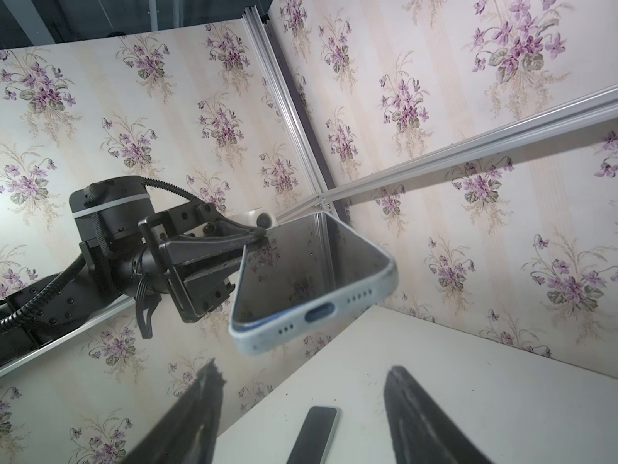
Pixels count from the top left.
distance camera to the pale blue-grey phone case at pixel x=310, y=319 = 0.097 m
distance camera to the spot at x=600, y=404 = 0.389 m
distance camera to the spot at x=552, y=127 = 0.347 m
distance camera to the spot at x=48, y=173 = 0.551 m
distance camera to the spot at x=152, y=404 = 0.629 m
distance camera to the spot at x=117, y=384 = 0.599 m
